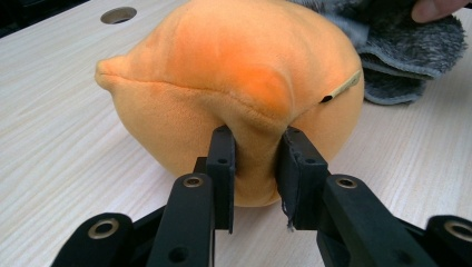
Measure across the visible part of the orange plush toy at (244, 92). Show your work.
Physical span ~ 11.8 cm
Endpoints: (152, 155), (338, 28)
Span in the image = sqrt((338 - 152)**2 + (155 - 28)**2) = 225 px
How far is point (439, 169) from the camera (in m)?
0.168
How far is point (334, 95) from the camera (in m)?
0.117
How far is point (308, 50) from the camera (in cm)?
11.5
